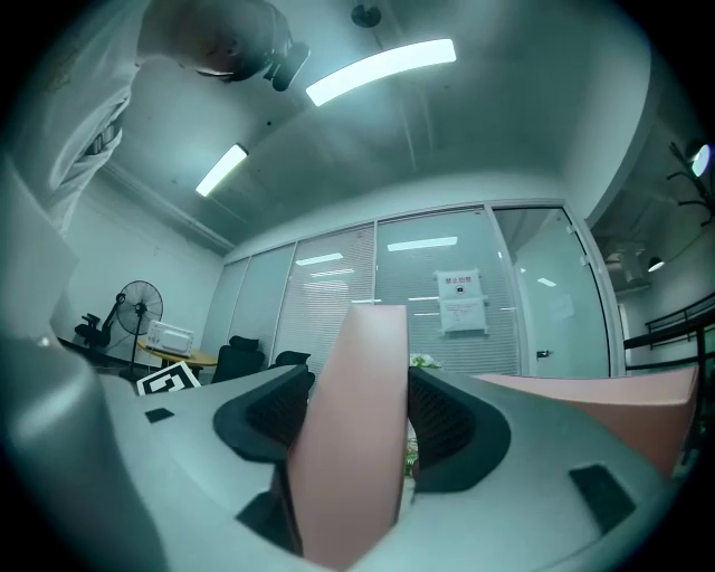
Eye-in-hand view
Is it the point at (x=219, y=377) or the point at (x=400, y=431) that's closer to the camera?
Between the point at (x=219, y=377) and the point at (x=400, y=431), the lens is nearest to the point at (x=400, y=431).
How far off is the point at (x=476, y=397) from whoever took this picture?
The camera is separated from the point at (x=476, y=397) by 4.6 cm.
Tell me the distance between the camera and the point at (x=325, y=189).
The depth of the point at (x=325, y=189) is 235.9 cm.
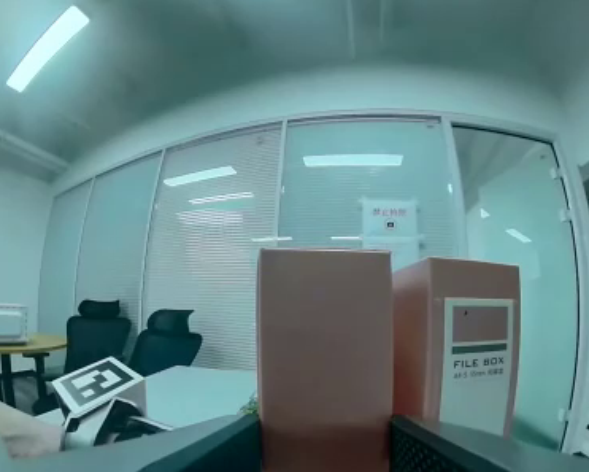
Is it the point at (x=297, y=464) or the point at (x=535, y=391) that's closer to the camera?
Between the point at (x=297, y=464) and the point at (x=535, y=391), the lens is nearest to the point at (x=297, y=464).
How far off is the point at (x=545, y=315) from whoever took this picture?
The camera is separated from the point at (x=545, y=315) by 111.2 cm.
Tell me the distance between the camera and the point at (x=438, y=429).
The depth of the point at (x=438, y=429) is 5.3 cm.
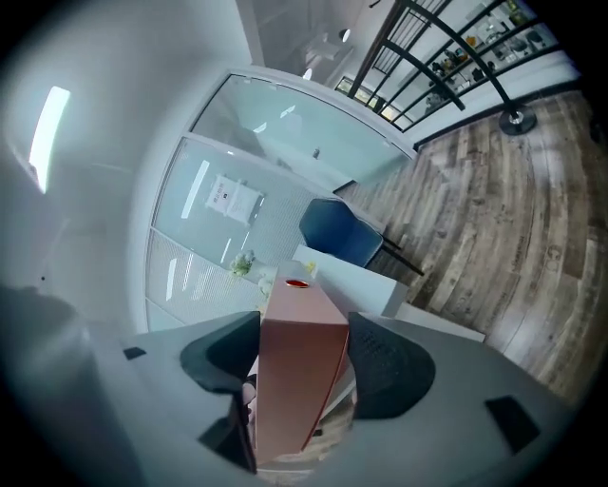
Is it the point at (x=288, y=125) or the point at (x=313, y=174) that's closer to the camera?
Between the point at (x=288, y=125) and the point at (x=313, y=174), the lens is nearest to the point at (x=288, y=125).
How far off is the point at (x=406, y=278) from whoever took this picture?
The camera is separated from the point at (x=406, y=278) by 88.9 cm.
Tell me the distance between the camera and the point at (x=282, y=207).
The depth of the point at (x=282, y=207) is 130.5 cm.
